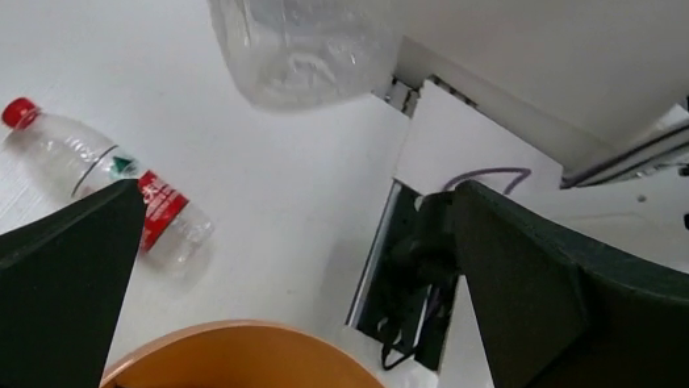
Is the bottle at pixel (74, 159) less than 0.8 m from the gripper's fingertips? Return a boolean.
True

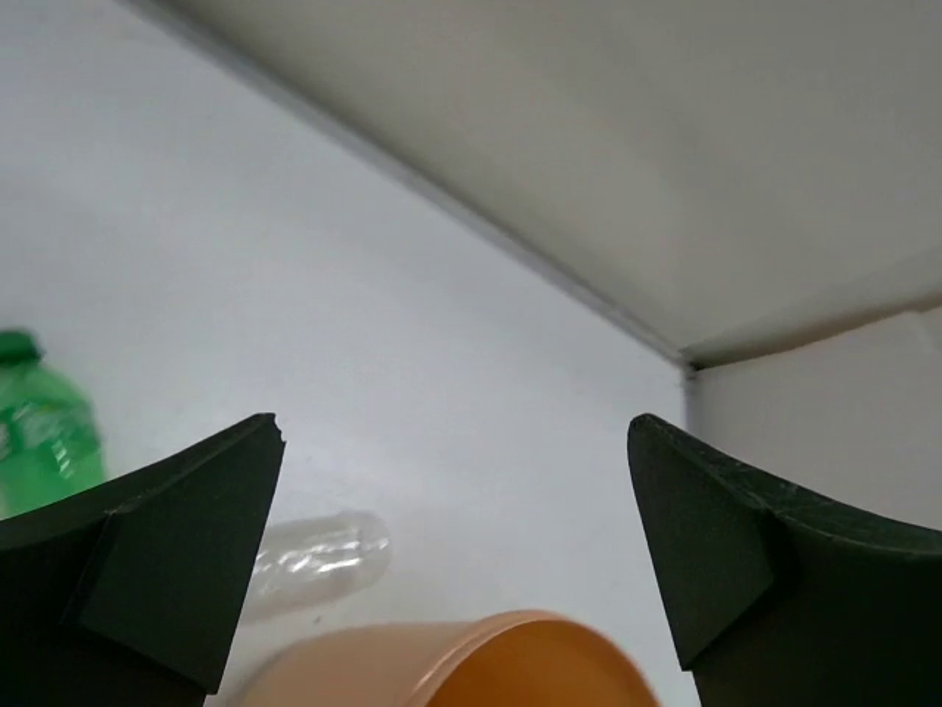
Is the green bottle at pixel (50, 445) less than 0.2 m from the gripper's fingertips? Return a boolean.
False

